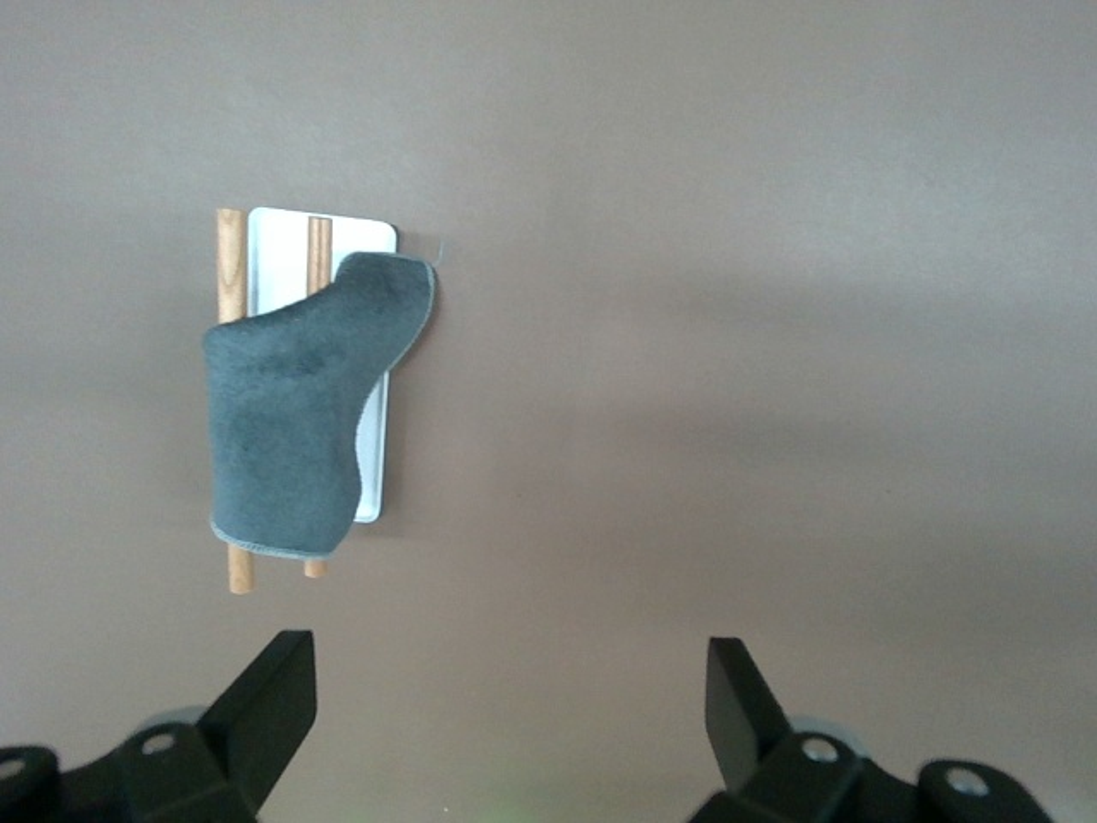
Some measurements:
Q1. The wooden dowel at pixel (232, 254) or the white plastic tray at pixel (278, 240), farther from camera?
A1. The white plastic tray.

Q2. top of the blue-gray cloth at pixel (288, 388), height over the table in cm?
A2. 13.3 cm.

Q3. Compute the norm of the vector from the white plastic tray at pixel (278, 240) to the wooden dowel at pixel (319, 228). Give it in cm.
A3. 11.2 cm.

